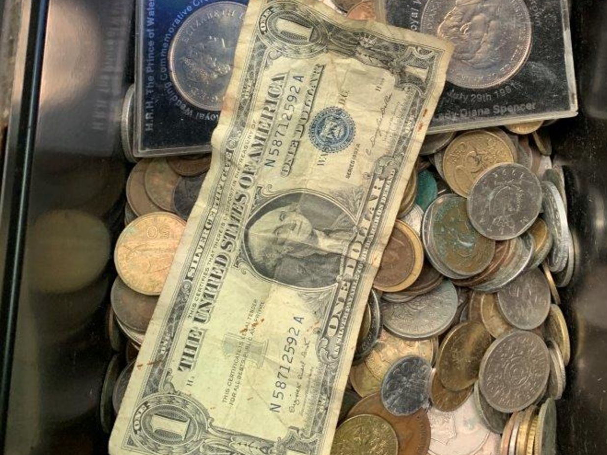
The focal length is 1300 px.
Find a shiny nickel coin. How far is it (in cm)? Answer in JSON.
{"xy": [206, 54], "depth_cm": 44.6}
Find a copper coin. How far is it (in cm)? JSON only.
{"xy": [404, 434], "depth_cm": 42.6}
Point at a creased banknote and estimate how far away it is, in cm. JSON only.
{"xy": [279, 249], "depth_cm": 42.6}
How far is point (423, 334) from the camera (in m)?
0.434
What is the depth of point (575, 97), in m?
0.440
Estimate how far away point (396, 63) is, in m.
0.433
